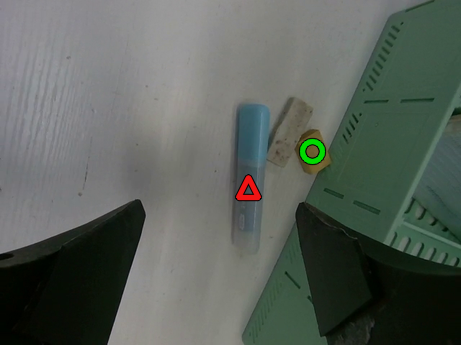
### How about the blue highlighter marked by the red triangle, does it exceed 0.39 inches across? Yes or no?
yes

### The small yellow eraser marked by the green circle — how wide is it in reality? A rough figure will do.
1 inch

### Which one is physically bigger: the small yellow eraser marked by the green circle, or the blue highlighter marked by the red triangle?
the blue highlighter

